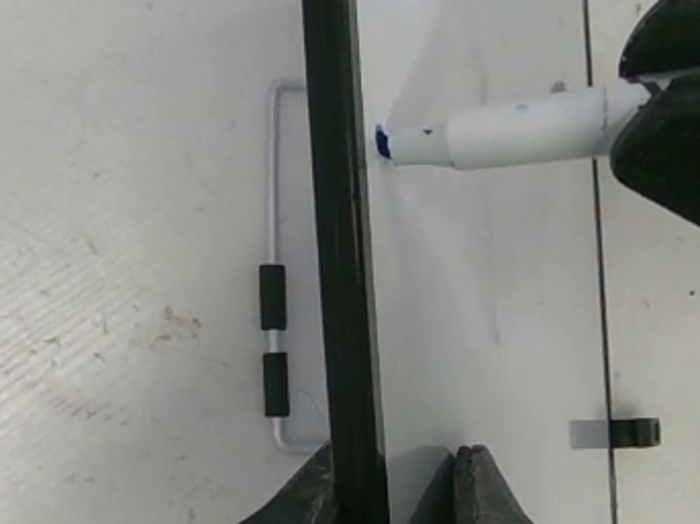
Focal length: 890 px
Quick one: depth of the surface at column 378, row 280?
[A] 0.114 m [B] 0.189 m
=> [A] 0.114 m
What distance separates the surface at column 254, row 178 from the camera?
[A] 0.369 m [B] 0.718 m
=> [A] 0.369 m
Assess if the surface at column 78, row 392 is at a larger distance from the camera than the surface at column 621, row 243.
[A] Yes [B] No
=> [B] No
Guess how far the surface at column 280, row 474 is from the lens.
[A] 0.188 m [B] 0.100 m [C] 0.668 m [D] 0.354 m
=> [D] 0.354 m
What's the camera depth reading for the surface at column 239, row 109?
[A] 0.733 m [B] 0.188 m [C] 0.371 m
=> [C] 0.371 m
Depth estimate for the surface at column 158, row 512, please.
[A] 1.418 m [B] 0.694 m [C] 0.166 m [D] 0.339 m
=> [D] 0.339 m
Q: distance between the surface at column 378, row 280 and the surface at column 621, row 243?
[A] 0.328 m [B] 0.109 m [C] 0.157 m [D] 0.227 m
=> [A] 0.328 m
